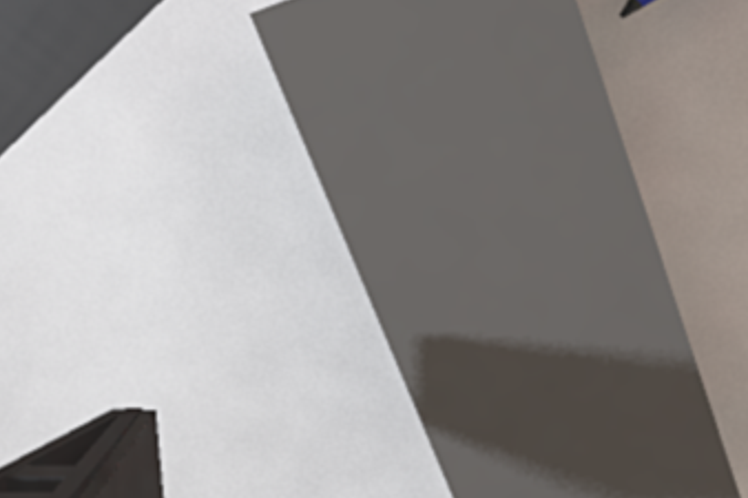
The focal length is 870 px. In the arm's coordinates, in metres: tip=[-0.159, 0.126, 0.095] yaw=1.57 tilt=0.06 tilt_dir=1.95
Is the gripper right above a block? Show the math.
Block: at (512, 255)
Going straight down, the gripper lands at: (462, 344)
Offset right in the picture ≈ 0.008 m
Offset up in the picture ≈ 0.016 m
Picture right, in the arm's axes = (cos(yaw), sin(yaw)) = (cos(1.57), sin(1.57)) = (0.001, 1.000)
Picture up, in the arm's axes = (-sin(yaw), cos(yaw)) = (-1.000, 0.001)
Move = offset right * picture right + offset up * picture up = 0.008 * (0.001, 1.000) + 0.016 * (-1.000, 0.001) = (-0.016, 0.008) m
Goal = tip + move = (-0.159, 0.126) + (-0.016, 0.008) = (-0.175, 0.134) m
Length of the move = sqrt((-0.016)^2 + 0.008^2) = 0.018 m
Lined up (within 0.02 m)? 0.018 < 0.02, so yes
